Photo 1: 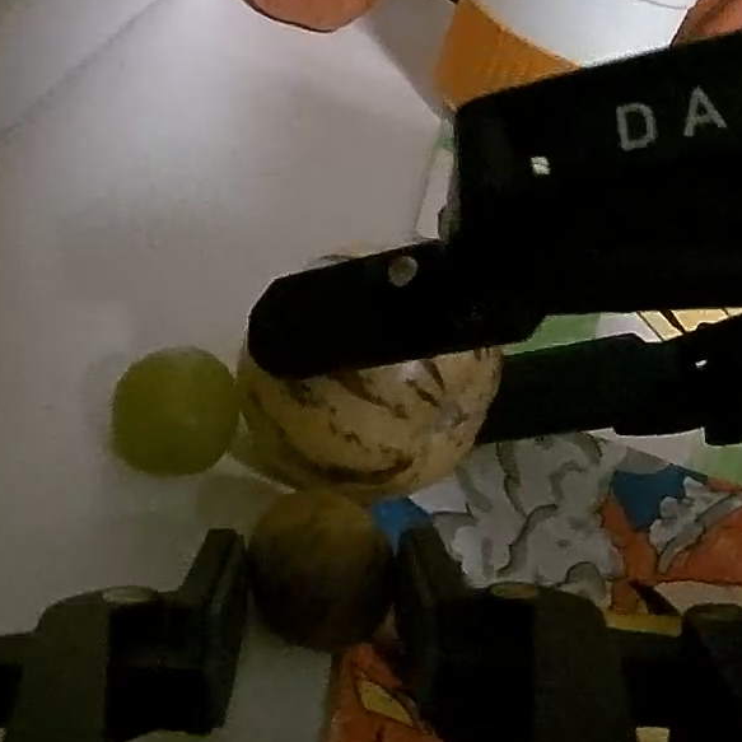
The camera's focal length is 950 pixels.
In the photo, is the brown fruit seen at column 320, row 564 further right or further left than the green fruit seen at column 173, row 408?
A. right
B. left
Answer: A.
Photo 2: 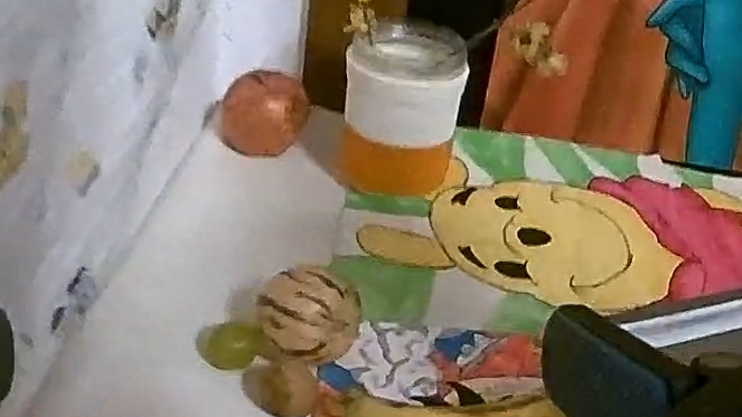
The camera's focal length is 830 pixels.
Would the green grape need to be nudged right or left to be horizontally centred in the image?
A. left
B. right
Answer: B.
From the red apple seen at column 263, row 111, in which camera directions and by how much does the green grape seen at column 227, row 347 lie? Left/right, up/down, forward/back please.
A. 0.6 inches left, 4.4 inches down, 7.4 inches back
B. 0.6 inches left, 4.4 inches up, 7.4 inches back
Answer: A.
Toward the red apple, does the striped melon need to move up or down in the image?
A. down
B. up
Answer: B.
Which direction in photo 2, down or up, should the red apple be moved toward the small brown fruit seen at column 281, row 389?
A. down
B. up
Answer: A.
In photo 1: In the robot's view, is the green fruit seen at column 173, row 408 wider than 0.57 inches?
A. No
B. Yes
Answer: B.
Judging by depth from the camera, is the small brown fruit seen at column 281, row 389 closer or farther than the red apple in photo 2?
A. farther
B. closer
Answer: B.
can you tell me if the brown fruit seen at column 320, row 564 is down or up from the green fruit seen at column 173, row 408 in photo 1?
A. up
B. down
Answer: B.
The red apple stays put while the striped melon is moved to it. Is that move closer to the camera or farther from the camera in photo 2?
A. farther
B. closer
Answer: A.
